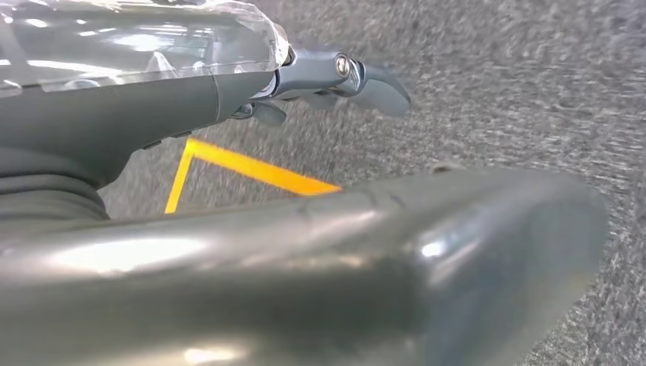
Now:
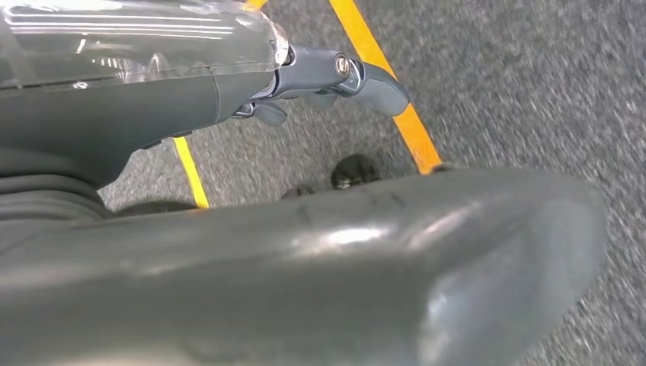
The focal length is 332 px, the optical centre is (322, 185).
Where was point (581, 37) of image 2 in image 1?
[559, 138]
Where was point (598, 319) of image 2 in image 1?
out of view
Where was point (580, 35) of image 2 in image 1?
[557, 136]
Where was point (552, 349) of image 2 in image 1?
out of view
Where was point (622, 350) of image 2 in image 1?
out of view
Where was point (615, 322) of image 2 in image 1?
out of view
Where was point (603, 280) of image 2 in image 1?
out of view
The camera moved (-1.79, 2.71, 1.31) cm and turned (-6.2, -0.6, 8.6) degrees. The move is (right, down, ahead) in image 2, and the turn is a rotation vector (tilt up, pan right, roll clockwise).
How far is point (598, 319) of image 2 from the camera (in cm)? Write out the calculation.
Match in image 1: out of view, so can't triangulate
Estimated depth ≈ 40.0 cm
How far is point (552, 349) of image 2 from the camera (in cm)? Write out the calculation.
Match in image 1: out of view, so can't triangulate
Estimated depth ≈ 43.1 cm
